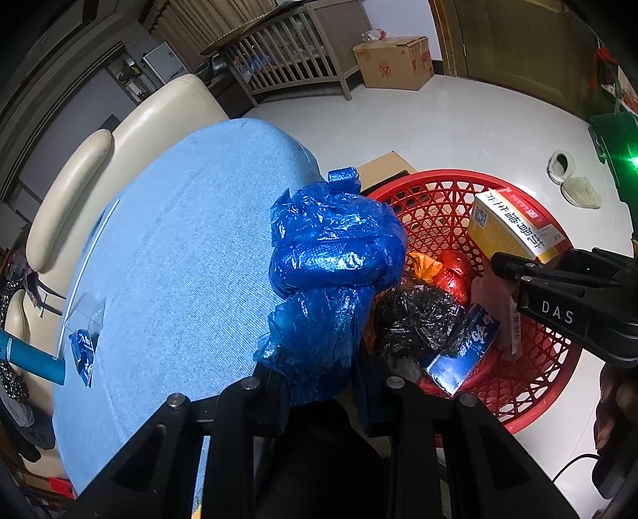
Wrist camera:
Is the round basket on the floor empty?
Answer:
No, it has items inside.
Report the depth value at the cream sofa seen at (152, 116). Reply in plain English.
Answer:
The cream sofa seen at (152, 116) sits about 505 millimeters away.
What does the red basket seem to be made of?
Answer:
It seems to be made of plastic.
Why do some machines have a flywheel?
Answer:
A flywheel stores rotational energy and helps keep the machine's speed steady.
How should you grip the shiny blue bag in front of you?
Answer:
Gently but firmly, without tearing it.
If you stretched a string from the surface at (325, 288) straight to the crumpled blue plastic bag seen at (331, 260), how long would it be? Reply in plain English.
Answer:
Roughly 10 millimeters in a straight line.
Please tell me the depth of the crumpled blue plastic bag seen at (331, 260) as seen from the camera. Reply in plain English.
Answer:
About 87 millimeters from the camera.
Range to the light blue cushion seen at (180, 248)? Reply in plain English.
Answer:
I'd say 173 millimeters.
